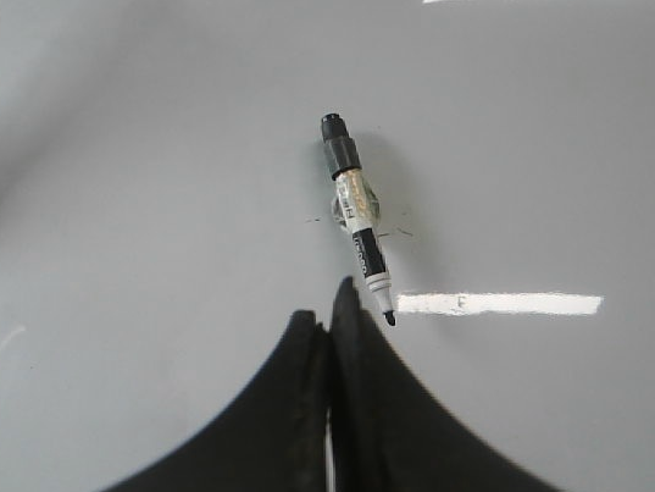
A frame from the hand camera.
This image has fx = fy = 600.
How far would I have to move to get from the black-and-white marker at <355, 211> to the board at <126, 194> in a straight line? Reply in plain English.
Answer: They're about 15.4 cm apart.
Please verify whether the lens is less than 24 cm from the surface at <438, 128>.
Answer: no
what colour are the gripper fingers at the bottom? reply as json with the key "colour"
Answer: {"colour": "black"}
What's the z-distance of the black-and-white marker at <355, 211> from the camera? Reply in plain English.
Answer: I'd estimate 35.7 cm.
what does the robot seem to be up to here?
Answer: reaching for a marker
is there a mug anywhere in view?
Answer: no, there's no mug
